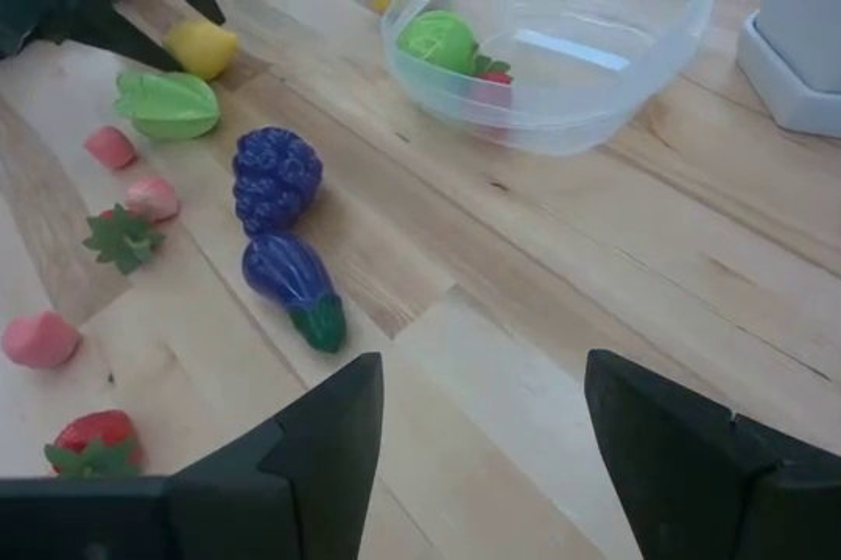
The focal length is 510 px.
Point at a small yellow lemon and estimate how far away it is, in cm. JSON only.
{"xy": [203, 45], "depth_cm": 38.1}
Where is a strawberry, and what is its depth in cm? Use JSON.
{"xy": [95, 450], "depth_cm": 21.6}
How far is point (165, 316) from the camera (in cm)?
28.4
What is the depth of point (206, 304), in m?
0.282
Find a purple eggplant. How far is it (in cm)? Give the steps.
Pixel: (285, 273)
Edge pixels: (284, 306), (323, 266)
Size in the image = √((323 − 284)² + (306 − 266)²) = 56 px
Physical size ≈ 2.7 cm
Distance from the camera = focal length × physical size ÷ size in the image = 510 × 2.7 ÷ 56 = 24.6 cm
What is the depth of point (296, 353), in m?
0.254
